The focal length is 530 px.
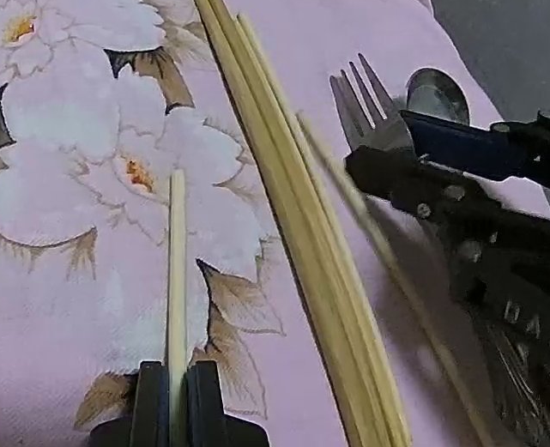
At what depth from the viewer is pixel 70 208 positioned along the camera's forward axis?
0.443ft

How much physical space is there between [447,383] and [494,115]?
7.61 inches

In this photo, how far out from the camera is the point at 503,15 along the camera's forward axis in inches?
31.48

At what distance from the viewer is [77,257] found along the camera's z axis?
12.9 cm

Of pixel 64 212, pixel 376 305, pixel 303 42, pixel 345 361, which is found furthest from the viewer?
pixel 303 42

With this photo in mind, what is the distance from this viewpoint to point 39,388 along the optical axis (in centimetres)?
10.9

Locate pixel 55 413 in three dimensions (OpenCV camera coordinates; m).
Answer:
(-0.049, 0.044, 0.108)

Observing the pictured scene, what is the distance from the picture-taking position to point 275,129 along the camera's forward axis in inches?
7.83

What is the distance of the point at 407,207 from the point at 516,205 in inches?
4.65

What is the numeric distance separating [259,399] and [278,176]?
0.08 meters

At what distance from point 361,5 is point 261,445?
271 millimetres

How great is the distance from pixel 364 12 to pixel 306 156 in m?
0.14

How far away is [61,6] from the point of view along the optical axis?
6.95 inches

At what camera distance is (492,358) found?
196 mm

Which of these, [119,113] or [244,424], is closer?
[244,424]

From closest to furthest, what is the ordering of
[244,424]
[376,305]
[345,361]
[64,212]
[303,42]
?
1. [244,424]
2. [64,212]
3. [345,361]
4. [376,305]
5. [303,42]

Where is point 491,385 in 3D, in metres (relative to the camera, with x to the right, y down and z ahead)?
(0.089, 0.062, 0.192)

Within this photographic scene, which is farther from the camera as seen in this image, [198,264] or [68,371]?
[198,264]

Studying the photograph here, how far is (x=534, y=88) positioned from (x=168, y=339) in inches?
32.48

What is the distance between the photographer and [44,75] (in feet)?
0.51

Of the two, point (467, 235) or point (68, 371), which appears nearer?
point (68, 371)

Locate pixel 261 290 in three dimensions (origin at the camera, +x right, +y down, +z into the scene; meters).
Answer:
(-0.004, 0.020, 0.159)

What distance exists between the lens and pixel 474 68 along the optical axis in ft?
2.84
